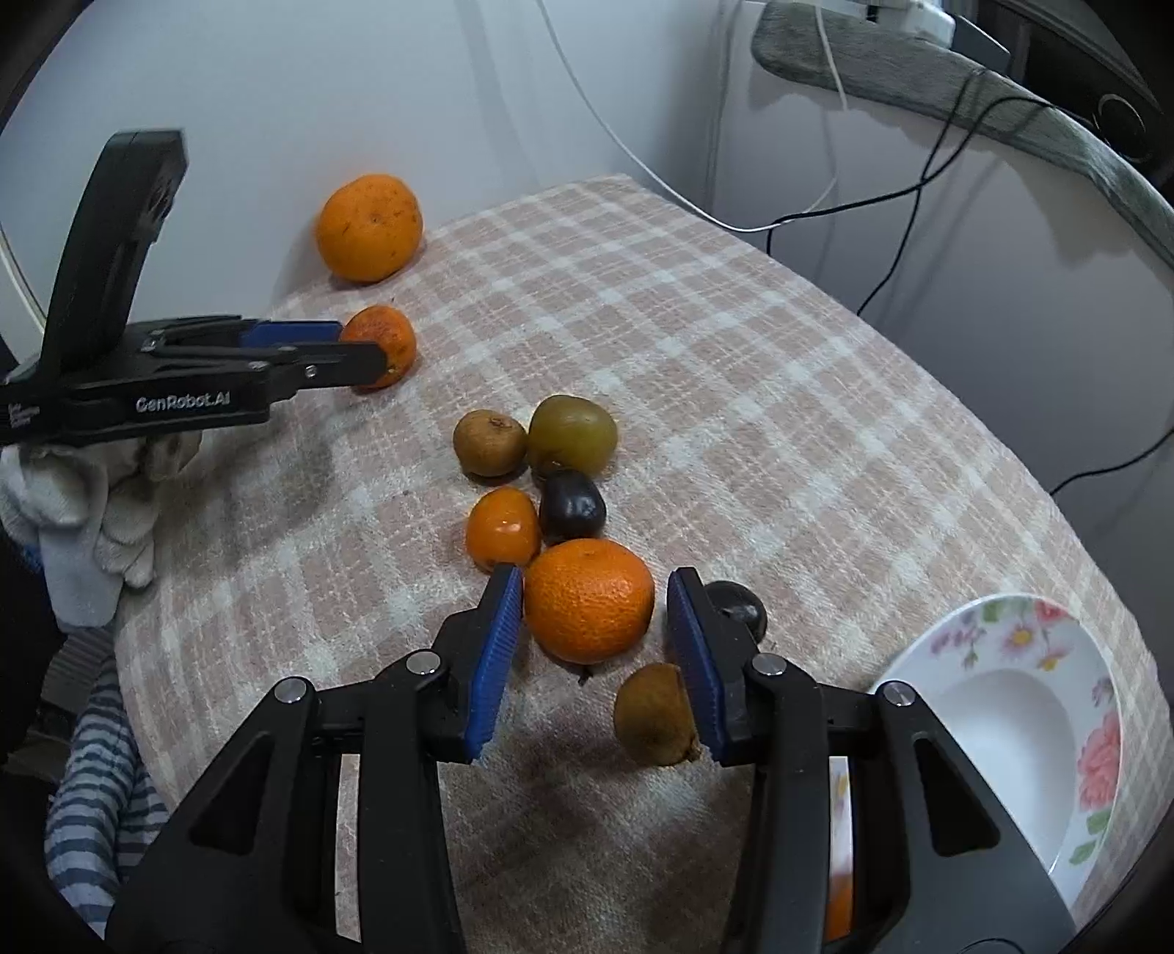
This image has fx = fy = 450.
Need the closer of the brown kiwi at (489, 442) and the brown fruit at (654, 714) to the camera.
brown fruit
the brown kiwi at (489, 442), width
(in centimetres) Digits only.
2.7
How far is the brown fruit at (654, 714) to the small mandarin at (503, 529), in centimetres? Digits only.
7.1
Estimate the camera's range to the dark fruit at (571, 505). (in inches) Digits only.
5.5
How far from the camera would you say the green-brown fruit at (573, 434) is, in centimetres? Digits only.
15.1
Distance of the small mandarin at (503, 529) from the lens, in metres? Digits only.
0.138
